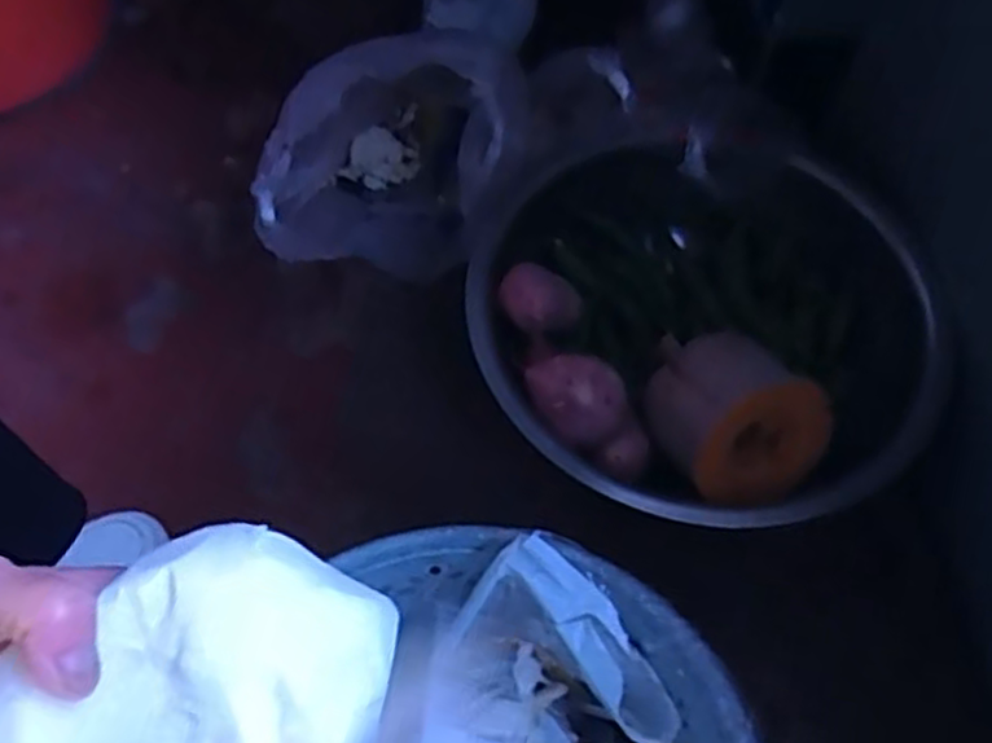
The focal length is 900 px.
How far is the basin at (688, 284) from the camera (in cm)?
71.0
